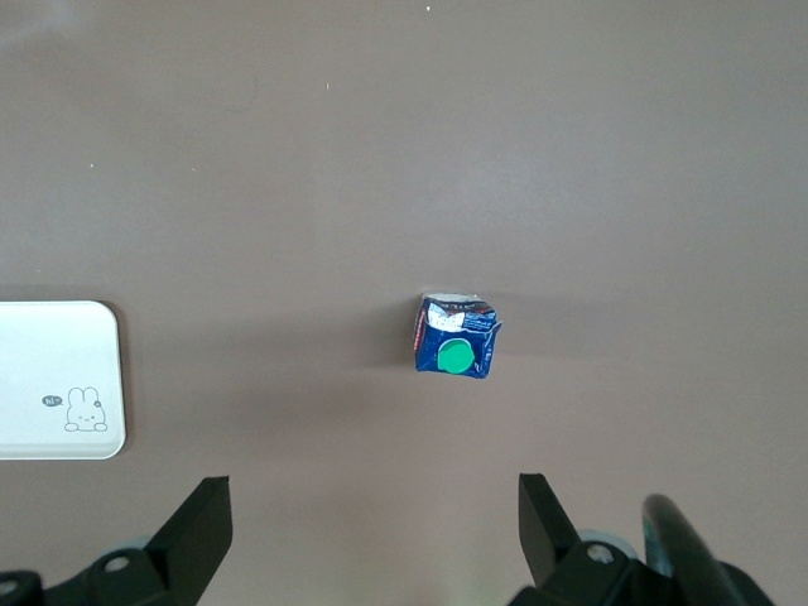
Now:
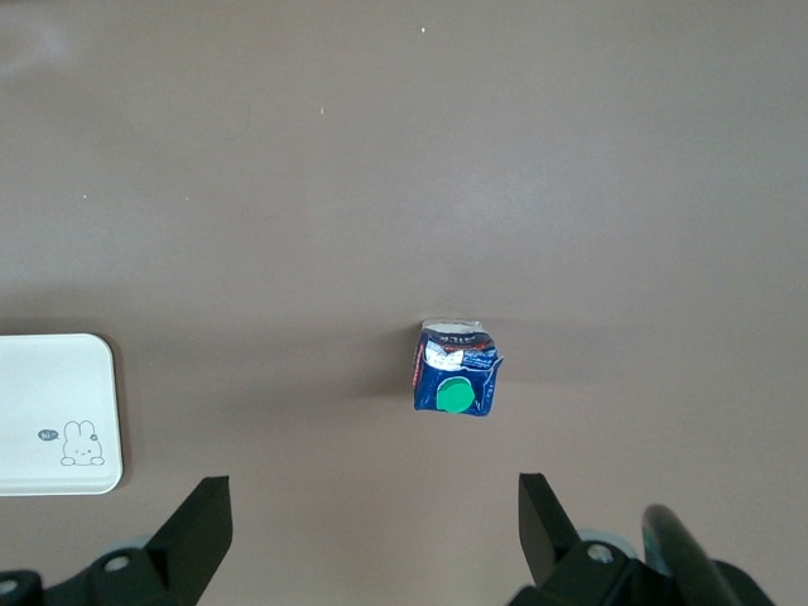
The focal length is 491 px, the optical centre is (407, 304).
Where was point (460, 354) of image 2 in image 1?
[461, 316]
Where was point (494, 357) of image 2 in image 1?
[493, 321]
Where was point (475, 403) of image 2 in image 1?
[474, 364]
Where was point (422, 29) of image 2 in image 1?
[427, 7]
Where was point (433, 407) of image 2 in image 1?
[434, 367]
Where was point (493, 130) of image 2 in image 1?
[494, 109]
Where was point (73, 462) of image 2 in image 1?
[77, 428]
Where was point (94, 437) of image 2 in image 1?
[97, 403]
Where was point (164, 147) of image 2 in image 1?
[172, 118]
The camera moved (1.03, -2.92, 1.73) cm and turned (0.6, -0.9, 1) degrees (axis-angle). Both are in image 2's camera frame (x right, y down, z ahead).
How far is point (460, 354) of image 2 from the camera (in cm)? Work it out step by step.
Match in image 1: (461, 316)
Lens distortion: small
With the camera's turn undone = (461, 316) rotated by (-0.6, 0.9, -1) degrees = (469, 320)
Shift in y = 320 - 354 = -34 px
Pixels from centre = 320 - 304 = 16 px
Depth = (focal length * move down - pixels from centre * move ahead) / shift = (491 * (-2.92) - 16 * 1.73) / (-34) = (-1433.72 - 27.68) / (-34) = -1461.4 / (-34) = 43.0 cm
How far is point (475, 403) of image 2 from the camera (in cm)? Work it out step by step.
Match in image 1: (474, 364)
Lens distortion: small
With the camera's turn undone = (474, 364) rotated by (-0.6, 0.9, -1) degrees = (483, 368)
Shift in y = 368 - 403 = -35 px
Pixels from centre = 368 - 304 = 64 px
Depth = (focal length * move down - pixels from centre * move ahead) / shift = (491 * (-2.92) - 64 * 1.73) / (-35) = (-1433.72 - 110.72) / (-35) = -1544.44 / (-35) = 44.1 cm
